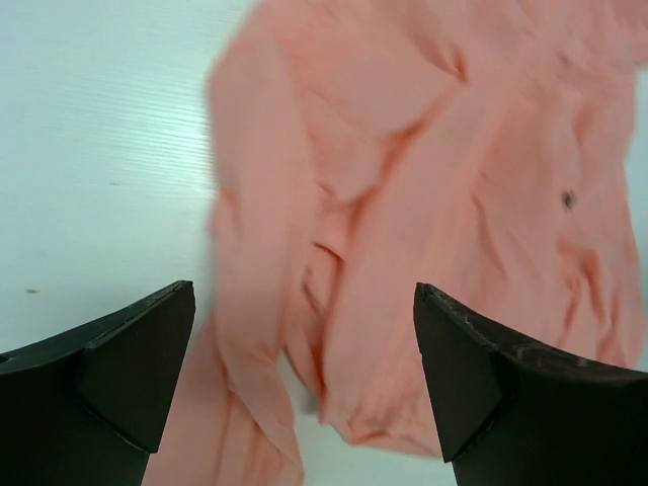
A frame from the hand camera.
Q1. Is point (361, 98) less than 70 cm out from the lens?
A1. yes

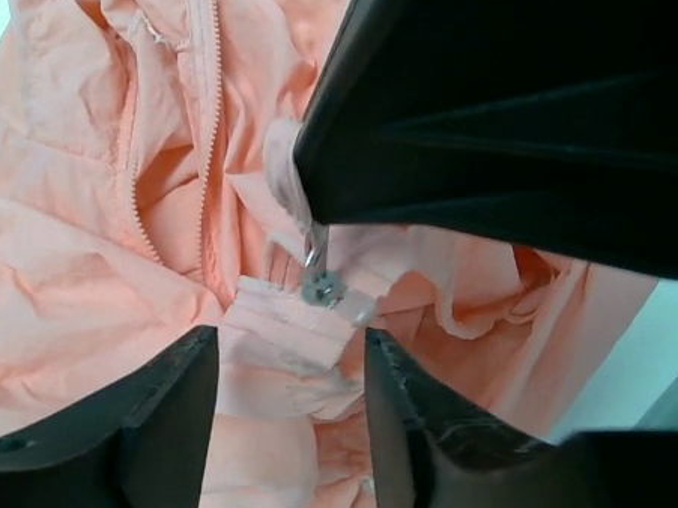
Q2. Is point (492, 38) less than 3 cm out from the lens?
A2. no

